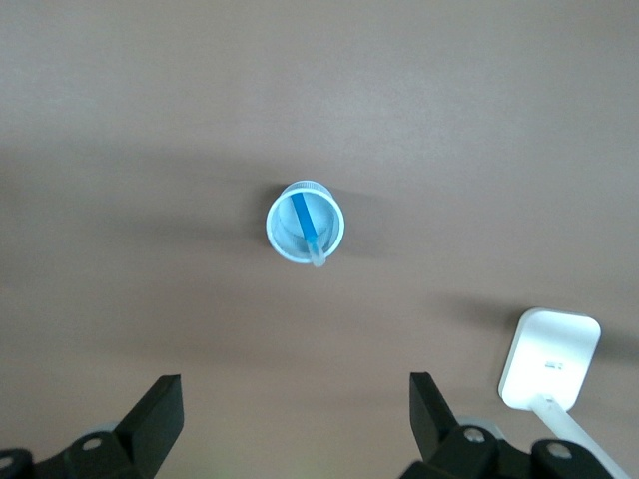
Prompt: Need the closer of pixel <82, 194> and pixel <202, 442> to the camera.
Response: pixel <82, 194>

Prompt: Give me the range from the camera to pixel <429, 129>. Round it.
Response: 51 cm

Prompt: distance from camera to pixel <599, 278>? Round it.
Response: 57 cm

Prompt: Find the distance between pixel <574, 284> and the camera. Round it.
Response: 57 cm

Prompt: Estimate, in the real 3D scene, the distance from pixel <82, 194> to pixel <429, 129>. Round it.
Response: 48 cm

Prompt: Range to pixel <239, 237>? Round it.
Response: 55 cm

Prompt: From where this photo was taken, how far away is pixel <78, 382>? Round it.
Response: 61 cm

